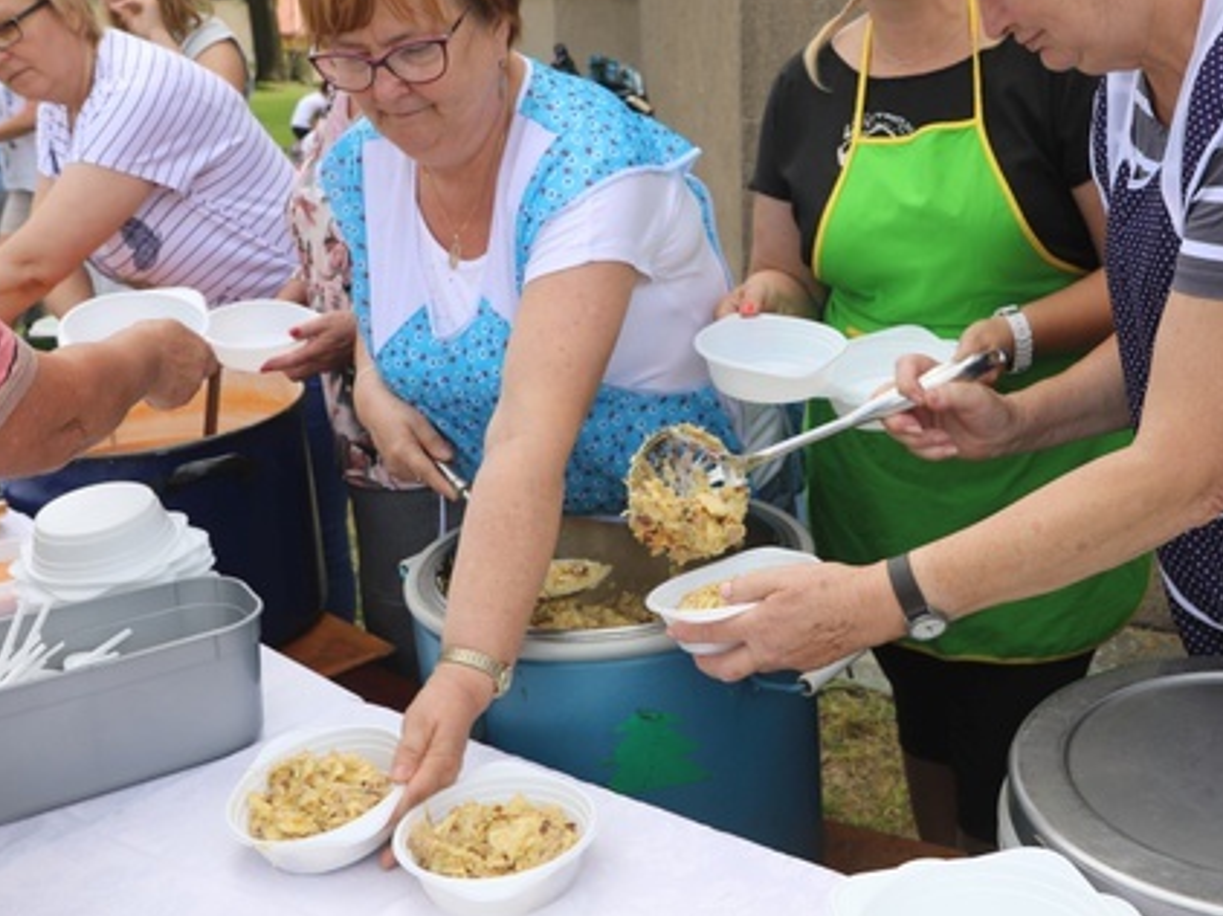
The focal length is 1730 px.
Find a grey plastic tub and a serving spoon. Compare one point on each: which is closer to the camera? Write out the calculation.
Grey plastic tub: at (65, 708), depth ≈ 142.5 cm
Serving spoon: at (725, 468), depth ≈ 167.6 cm
Compare the depths: 142.5 < 167.6
Answer: grey plastic tub
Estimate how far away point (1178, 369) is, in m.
1.245
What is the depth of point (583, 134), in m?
1.674
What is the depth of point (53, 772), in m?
1.437
